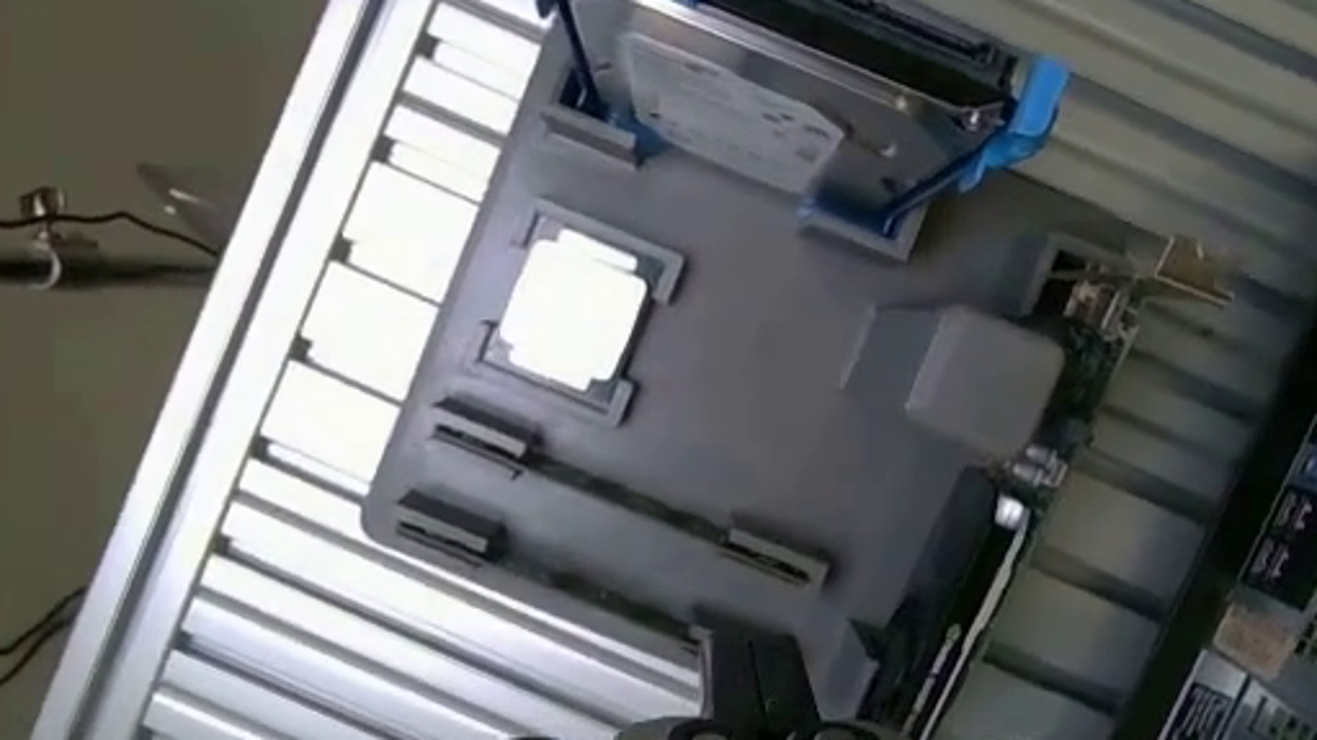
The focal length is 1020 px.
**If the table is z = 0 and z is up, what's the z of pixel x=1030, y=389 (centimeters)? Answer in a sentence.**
It's 14.9 cm up.

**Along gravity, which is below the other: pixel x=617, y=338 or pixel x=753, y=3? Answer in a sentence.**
Pixel x=617, y=338 is lower.

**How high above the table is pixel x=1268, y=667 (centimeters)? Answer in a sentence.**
It's 5.1 cm up.

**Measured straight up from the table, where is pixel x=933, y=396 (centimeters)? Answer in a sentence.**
Its height is 14.7 cm.

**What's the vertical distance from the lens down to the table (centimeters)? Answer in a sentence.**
It's 36.8 cm up.

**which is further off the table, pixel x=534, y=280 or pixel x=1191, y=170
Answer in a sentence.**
It's pixel x=534, y=280.

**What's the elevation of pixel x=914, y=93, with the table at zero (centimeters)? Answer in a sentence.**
It's 15.6 cm up.

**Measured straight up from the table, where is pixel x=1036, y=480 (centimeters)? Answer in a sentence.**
Its height is 7.8 cm.

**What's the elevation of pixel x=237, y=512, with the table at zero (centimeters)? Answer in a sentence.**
Its height is 0.0 cm.

